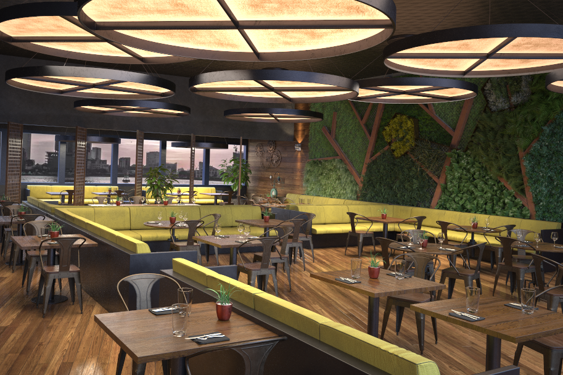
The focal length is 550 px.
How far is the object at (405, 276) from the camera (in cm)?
539.2
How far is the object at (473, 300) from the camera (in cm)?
409.4
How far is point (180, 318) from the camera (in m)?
3.248
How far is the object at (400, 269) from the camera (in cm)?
522.7
